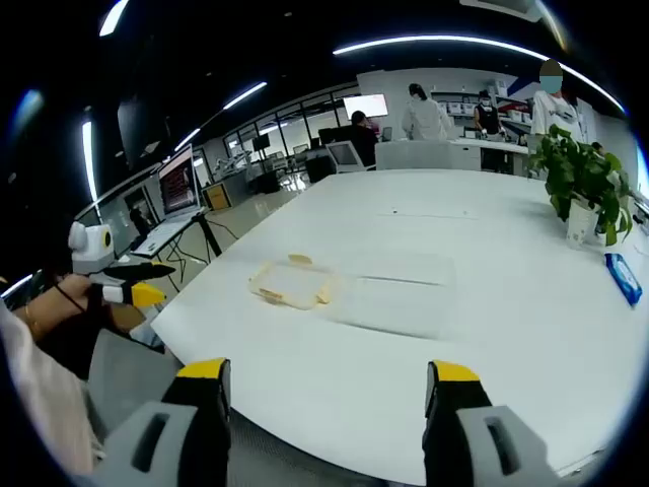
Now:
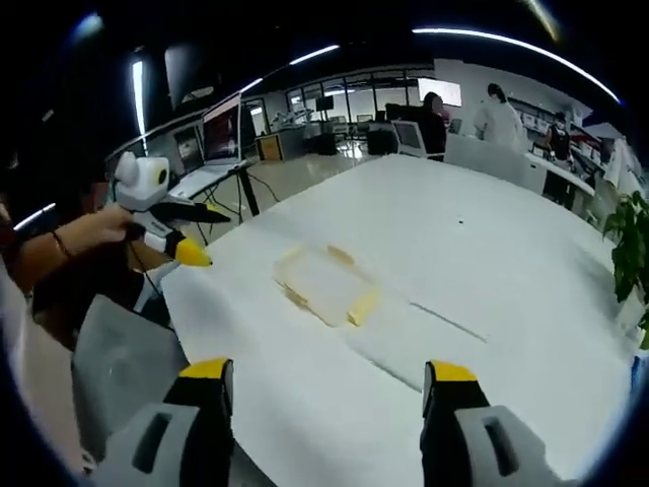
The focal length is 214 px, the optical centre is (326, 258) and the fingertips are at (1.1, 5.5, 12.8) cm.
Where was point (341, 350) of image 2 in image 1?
[317, 323]
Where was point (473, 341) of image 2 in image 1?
[431, 289]
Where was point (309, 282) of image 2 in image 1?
[280, 285]
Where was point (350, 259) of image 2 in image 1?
[308, 259]
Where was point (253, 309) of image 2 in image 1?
[238, 316]
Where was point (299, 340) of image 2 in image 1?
[282, 326]
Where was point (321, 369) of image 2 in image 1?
[306, 341]
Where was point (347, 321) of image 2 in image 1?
[317, 302]
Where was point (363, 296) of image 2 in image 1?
[327, 282]
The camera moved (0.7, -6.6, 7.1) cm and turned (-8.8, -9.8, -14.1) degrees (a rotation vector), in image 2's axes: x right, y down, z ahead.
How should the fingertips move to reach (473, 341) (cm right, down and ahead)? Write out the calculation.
In image 1: (431, 289)
Lens distortion: too large to triangulate
Depth ≈ 22.2 cm
Right of the camera ≈ 19.6 cm
Down from the camera ≈ 11.2 cm
From the fingertips = (right, down, depth) - fingertips = (19.6, 11.2, 22.2) - (1.1, 5.5, 12.8) = (18.5, 5.7, 9.4) cm
If I closed now, would that point be between the fingertips? no
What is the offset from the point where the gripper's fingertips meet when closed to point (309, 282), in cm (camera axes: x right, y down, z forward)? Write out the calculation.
In image 1: (280, 285)
Lens distortion: small
With the camera's turn undone = (280, 285) rotated by (8.8, 9.8, 14.1) degrees = (316, 245)
Shift in y = 245 - 282 = -37 px
Pixels from centre = 245 - 258 = -13 px
Depth = (focal length * move down - pixels from centre * move ahead) / shift = (214 * (-6.6) - (-13) * 7.1) / (-37) = (-1412.4 - (-92.3)) / (-37) = -1320.1 / (-37) = 35.7 cm
Right of the camera = (x - centre x) * depth / focal length = (309 - 326) * 35.7 / 214 = -2.8 cm
Down from the camera = (y - centre y) * depth / focal length = (282 - 258) * 35.7 / 214 = 4.0 cm
From the fingertips = (right, down, depth) - fingertips = (-2.8, 4.0, 35.7) - (1.1, 5.5, 12.8) = (-3.9, -1.5, 22.9) cm
If I closed now, would that point be between the fingertips? no
